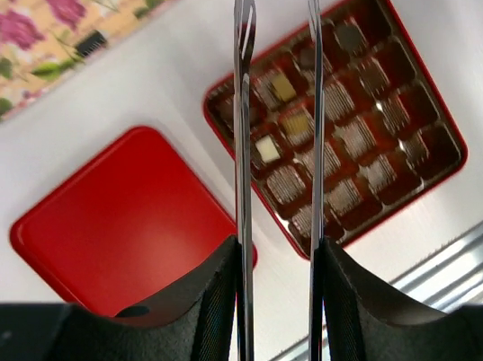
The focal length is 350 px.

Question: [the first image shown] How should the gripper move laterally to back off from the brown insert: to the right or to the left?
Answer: Left

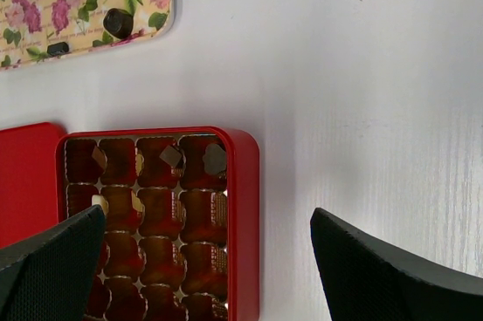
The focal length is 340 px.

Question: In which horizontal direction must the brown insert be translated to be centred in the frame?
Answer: Right

